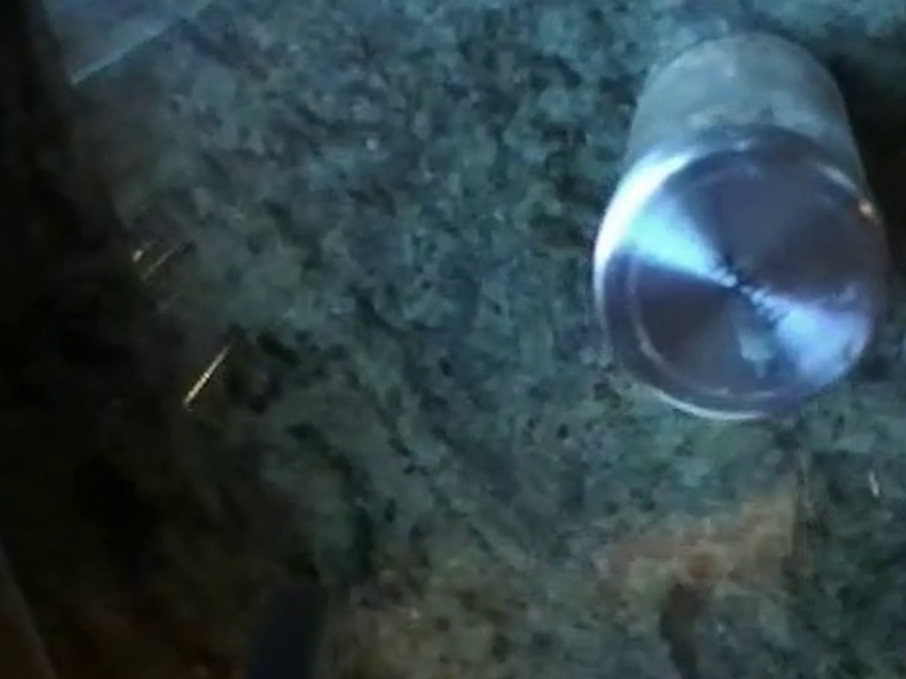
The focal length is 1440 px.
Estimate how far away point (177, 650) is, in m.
0.383
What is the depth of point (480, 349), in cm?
32.7
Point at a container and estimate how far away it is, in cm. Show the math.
Pixel: (736, 239)
Edges: (593, 275), (865, 186)
Apparent size = sqrt((865 - 593)^2 + (275 - 186)^2) = 286 px
True size ≈ 4.1 cm
Depth = focal length * true size / apparent size = 1440 * 4.1 / 286 = 20.6 cm
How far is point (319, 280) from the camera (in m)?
0.325
